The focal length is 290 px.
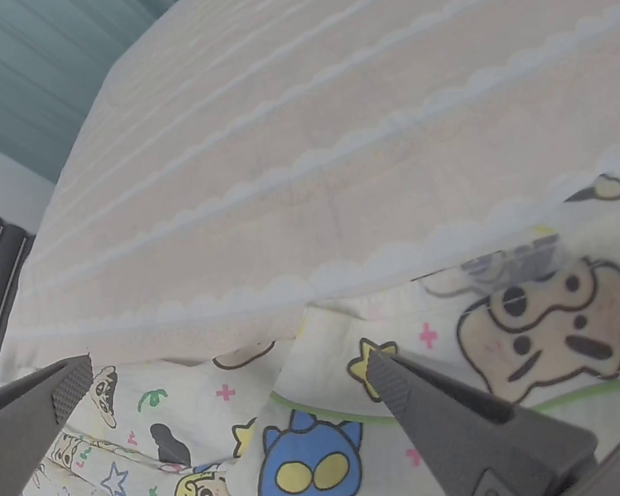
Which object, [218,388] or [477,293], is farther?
[218,388]

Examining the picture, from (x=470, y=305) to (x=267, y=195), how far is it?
0.431 ft

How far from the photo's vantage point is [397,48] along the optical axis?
0.18 meters

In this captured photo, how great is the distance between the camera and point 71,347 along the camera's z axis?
23.4cm

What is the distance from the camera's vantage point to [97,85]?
3.858ft

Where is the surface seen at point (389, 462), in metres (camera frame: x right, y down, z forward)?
(0.032, 0.075, 0.095)

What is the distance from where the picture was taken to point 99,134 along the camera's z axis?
1.612 feet

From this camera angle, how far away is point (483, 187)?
129mm

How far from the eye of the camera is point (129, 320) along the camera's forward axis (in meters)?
0.20

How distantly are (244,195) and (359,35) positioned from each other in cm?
16.0

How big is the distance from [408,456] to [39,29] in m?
1.87

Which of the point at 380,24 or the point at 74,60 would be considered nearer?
the point at 380,24

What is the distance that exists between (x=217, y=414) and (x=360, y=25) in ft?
0.94

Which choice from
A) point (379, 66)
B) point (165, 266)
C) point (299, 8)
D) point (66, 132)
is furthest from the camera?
point (66, 132)

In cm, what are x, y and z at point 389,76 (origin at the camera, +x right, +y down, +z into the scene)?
(5.8, -10.8, 17.6)

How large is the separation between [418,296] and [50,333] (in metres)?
0.41

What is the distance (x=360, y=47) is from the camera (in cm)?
19.9

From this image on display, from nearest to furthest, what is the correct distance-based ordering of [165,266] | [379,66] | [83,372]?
[83,372] < [379,66] < [165,266]

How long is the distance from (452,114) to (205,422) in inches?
7.87

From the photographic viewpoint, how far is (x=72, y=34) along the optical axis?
2.891 feet

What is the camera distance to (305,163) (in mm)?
183

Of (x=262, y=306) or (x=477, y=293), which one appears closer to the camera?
(x=477, y=293)

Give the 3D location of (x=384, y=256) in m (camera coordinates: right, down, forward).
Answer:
(0.034, 0.004, 0.140)
